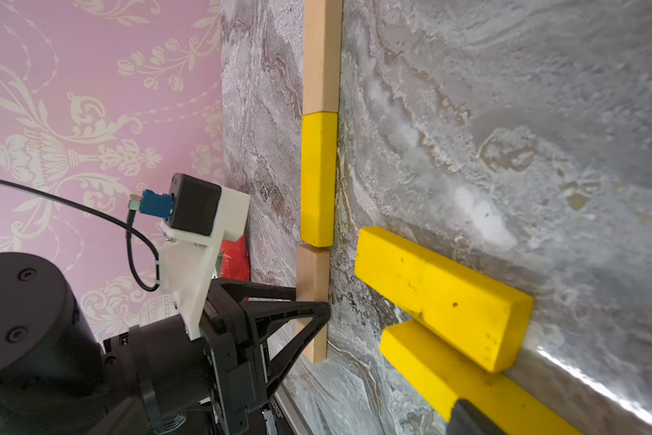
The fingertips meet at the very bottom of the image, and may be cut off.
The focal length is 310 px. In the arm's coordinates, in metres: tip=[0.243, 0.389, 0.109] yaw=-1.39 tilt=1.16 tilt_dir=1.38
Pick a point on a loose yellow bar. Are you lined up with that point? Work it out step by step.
Loose yellow bar: pixel (547, 431)
Going straight down, the gripper lands at: (472, 363)
Offset right in the picture ≈ 0.025 m
Offset up in the picture ≈ -0.012 m
Picture right, in the arm's axes = (cos(yaw), sin(yaw)) = (cos(-1.39), sin(-1.39)) = (0.180, -0.984)
Picture up, in the arm's axes = (-sin(yaw), cos(yaw)) = (0.984, 0.180)
Move = offset right × picture right + offset up × picture up = 0.025 × (0.180, -0.984) + (-0.012) × (0.984, 0.180) = (-0.007, -0.027) m
Target = tip + move = (0.243, 0.389) + (-0.007, -0.027) = (0.236, 0.362) m
Distance to move = √((-0.007)² + (-0.027)²) = 0.028 m
Lined up (within 0.02 m)? 0.028 ≥ 0.02, so no
